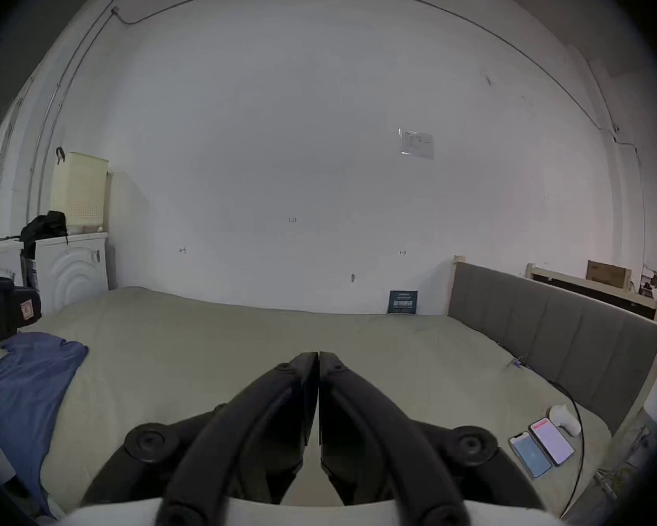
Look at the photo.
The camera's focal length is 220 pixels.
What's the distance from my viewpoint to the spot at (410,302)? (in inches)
47.8 inches
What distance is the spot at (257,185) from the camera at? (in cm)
106.5 centimeters
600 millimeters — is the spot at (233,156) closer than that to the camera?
no
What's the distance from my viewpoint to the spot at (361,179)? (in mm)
1104 millimeters
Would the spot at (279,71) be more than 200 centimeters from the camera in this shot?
no
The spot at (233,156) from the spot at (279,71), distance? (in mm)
610 millimeters
